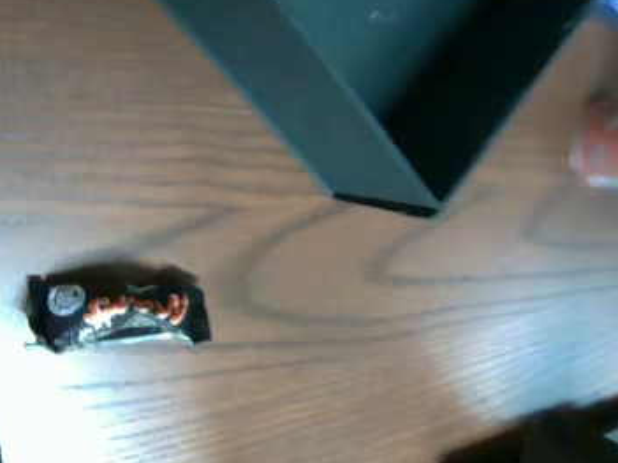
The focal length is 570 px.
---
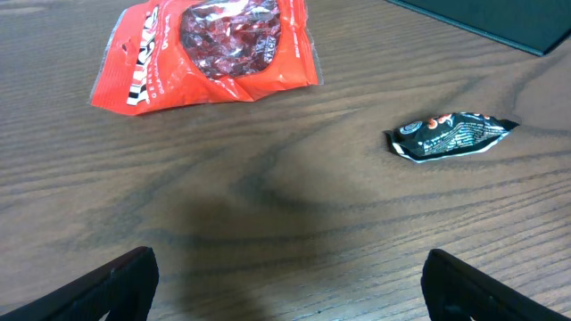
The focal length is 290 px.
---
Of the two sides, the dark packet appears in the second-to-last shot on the left.
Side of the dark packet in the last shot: right.
